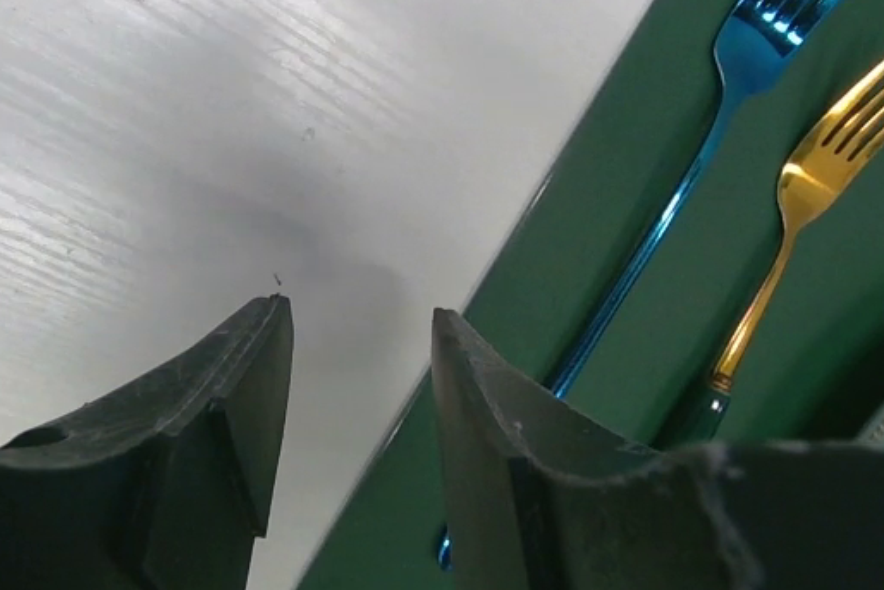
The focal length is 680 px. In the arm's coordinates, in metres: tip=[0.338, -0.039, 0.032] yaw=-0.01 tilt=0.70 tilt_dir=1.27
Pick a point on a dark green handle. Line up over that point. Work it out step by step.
Dark green handle: at (692, 422)
Spot straight below the gripper: (342, 287)
Offset right in the picture ≈ 0.105 m
Offset up in the picture ≈ -0.047 m
Picture right, in the arm's axes = (cos(yaw), sin(yaw)) = (cos(-0.01), sin(-0.01)) = (1.000, -0.010)
Picture up, in the arm's axes = (-sin(yaw), cos(yaw)) = (0.010, 1.000)
Move = offset right × picture right + offset up × picture up = 0.105 × (1.000, -0.010) + (-0.047) × (0.010, 1.000) = (0.105, -0.048) m
New position = tip + move = (0.338, -0.039) + (0.105, -0.048) = (0.443, -0.087) m
Distance to move = √(0.105² + (-0.048)²) = 0.115 m
Lined up before the move (within 0.02 m)? 0.115 ≥ 0.02, so no
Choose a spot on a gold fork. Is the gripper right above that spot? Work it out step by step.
Gold fork: at (879, 104)
Spot straight below the gripper: (342, 287)
Offset right in the picture ≈ 0.154 m
Offset up in the picture ≈ 0.047 m
Picture right, in the arm's axes = (cos(yaw), sin(yaw)) = (cos(-0.01), sin(-0.01)) = (1.000, -0.010)
Picture up, in the arm's axes = (-sin(yaw), cos(yaw)) = (0.010, 1.000)
Move = offset right × picture right + offset up × picture up = 0.154 × (1.000, -0.010) + 0.047 × (0.010, 1.000) = (0.154, 0.045) m
New position = tip + move = (0.338, -0.039) + (0.154, 0.045) = (0.492, 0.006) m
Distance to move = √(0.154² + 0.045²) = 0.160 m
Lined up (within 0.02 m)? 0.160 ≥ 0.02, so no
